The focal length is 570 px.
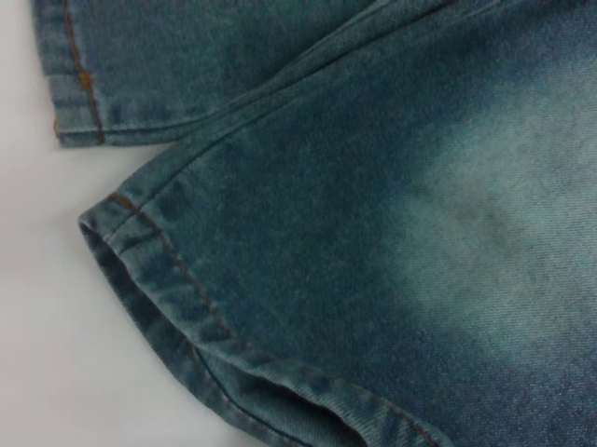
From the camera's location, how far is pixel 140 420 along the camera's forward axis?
8.34 inches

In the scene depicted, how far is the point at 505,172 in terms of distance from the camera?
0.221 m

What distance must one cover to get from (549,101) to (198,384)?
0.569 feet

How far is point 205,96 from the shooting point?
0.224 metres

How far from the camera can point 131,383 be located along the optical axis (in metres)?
0.213

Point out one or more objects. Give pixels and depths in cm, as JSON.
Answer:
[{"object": "stitched leg hem", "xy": [159, 252], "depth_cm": 21.3}]

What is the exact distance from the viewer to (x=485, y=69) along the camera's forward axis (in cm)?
22.1

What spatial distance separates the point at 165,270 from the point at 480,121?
134 mm

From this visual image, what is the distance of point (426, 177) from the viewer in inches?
8.68

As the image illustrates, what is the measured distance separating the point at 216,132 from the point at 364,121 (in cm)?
5.7

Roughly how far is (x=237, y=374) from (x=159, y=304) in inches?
1.55

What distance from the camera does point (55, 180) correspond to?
8.79 inches

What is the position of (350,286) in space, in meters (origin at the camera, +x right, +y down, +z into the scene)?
(0.022, 0.023, 0.217)

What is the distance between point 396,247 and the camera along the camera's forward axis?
0.714 feet

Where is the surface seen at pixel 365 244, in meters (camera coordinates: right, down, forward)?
(0.028, 0.007, 0.218)
